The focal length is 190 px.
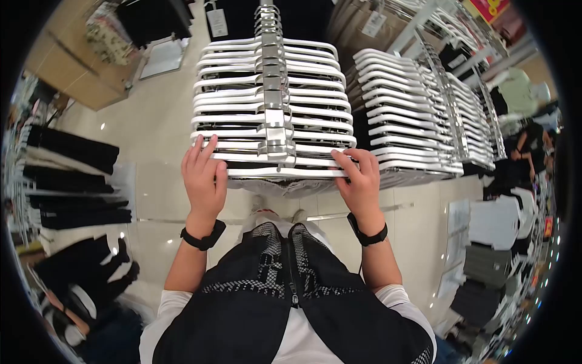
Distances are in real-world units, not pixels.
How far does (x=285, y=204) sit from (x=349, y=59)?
1.161 meters

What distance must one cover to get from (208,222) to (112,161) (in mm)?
1339

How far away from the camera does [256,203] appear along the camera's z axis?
1.421m

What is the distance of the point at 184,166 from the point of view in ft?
1.032

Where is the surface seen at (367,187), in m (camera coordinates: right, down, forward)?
(0.146, 0.020, 0.308)

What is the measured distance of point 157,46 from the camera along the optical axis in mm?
1489

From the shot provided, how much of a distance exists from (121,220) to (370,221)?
201.4cm

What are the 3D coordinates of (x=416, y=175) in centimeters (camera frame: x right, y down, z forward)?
(38.8, -0.1, 44.9)

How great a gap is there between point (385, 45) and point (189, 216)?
30.78 inches

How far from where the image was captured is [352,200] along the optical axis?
1.085 feet

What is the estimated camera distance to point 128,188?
1234 mm

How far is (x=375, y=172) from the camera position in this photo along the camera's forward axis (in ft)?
1.030

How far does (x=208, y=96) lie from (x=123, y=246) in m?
1.910

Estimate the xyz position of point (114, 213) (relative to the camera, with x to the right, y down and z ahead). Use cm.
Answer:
(-170.9, 38.0, 124.3)

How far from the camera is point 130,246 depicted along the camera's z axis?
1273 millimetres

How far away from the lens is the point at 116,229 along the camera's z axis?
125.1cm

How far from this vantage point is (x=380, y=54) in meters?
0.396
